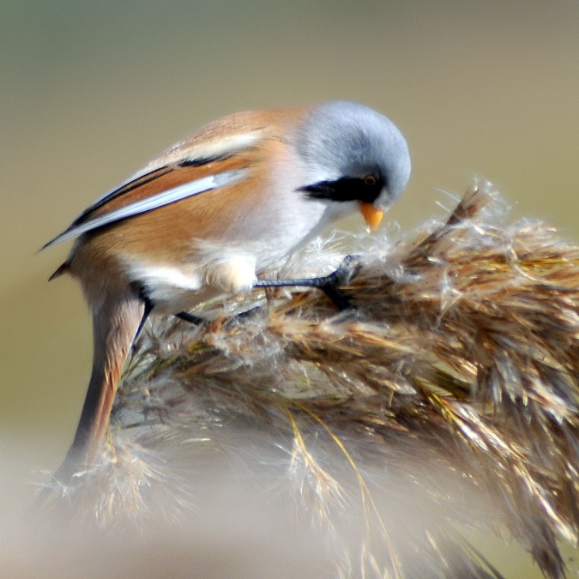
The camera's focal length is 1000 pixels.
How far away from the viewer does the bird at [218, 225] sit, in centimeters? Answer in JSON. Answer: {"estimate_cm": 27.0}
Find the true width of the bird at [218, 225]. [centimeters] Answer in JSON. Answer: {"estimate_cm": 4.5}
